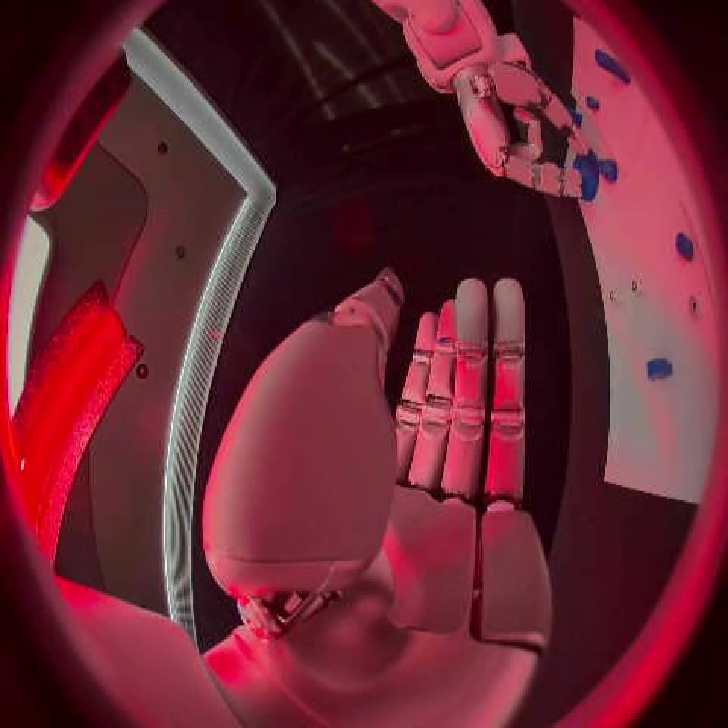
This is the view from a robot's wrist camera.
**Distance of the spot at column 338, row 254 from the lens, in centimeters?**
94.4 centimeters or so.

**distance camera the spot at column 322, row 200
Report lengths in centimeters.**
Its depth is about 113.8 centimeters.

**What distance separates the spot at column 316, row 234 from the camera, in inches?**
It's roughly 42.0 inches from the lens.

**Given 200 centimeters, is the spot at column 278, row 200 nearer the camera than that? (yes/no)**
Yes

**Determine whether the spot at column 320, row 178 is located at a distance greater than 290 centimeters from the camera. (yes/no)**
No

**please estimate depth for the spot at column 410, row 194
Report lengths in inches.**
Estimated at 33.3 inches.

